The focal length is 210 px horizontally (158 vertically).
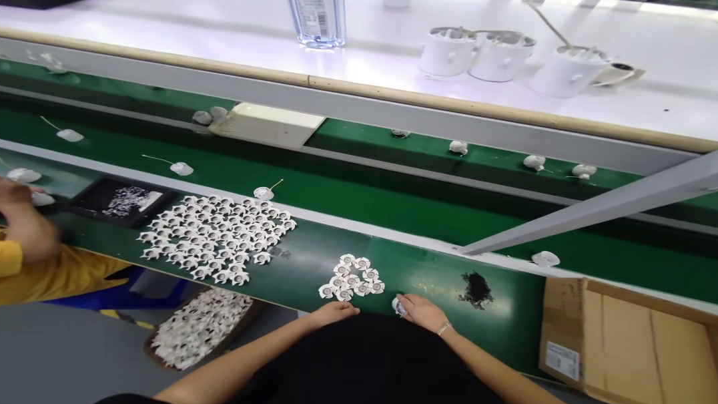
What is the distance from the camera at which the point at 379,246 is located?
1.976 ft

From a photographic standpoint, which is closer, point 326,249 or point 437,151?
point 326,249

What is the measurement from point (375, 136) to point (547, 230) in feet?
2.468

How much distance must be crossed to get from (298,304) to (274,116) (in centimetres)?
92.6

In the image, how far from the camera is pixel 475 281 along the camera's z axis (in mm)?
553

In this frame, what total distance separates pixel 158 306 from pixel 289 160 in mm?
1320

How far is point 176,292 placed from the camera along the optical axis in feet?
3.691

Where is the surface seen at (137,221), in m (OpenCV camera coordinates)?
(-0.658, 0.076, 0.637)

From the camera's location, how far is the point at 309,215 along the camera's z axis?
2.127ft

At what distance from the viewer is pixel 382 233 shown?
2.041ft

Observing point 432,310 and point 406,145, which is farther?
point 406,145

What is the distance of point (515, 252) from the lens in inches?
23.21

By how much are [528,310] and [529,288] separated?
0.238 ft

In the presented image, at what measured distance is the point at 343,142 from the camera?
913 mm

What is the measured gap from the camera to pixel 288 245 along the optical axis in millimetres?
612

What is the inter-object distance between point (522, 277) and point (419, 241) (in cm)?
31.4

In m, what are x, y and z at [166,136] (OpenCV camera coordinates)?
(-0.733, -0.327, 0.825)

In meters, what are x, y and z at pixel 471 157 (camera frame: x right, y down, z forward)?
(0.477, -0.250, 0.865)

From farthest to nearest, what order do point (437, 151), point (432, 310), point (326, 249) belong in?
point (437, 151), point (326, 249), point (432, 310)

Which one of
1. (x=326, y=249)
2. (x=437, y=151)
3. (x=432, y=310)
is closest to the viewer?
(x=432, y=310)

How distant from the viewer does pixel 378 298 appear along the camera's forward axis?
52.5 centimetres

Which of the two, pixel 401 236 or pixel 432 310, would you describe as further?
pixel 401 236

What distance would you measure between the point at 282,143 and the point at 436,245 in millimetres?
746
